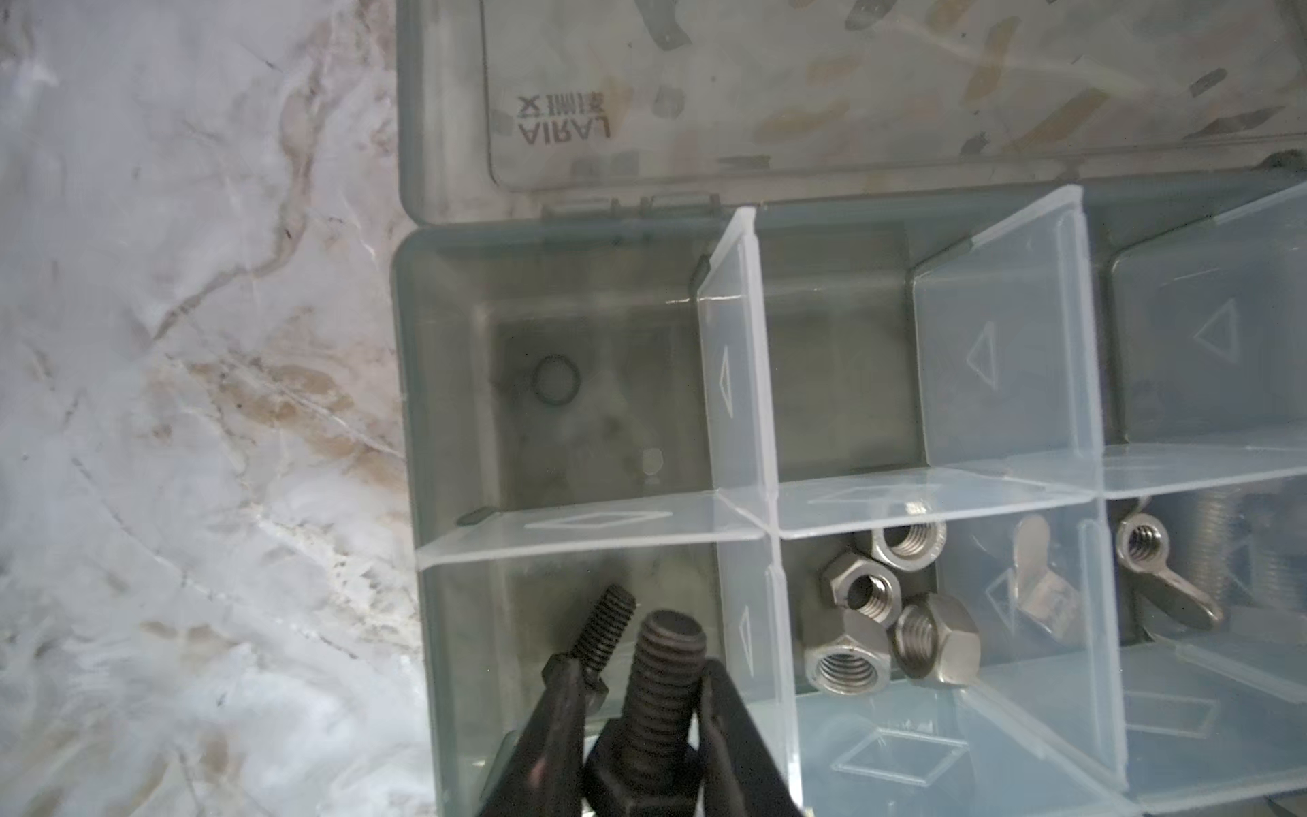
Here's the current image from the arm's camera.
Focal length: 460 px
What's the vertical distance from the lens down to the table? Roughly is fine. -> 15 cm
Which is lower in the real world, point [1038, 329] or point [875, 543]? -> point [875, 543]
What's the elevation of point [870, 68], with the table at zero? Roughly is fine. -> 0 cm
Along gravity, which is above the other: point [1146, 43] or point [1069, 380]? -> point [1069, 380]
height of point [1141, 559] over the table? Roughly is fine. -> 2 cm
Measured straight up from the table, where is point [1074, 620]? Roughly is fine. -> 5 cm
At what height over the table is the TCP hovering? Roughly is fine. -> 5 cm
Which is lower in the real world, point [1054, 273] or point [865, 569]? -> point [865, 569]
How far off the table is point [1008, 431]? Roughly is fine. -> 4 cm
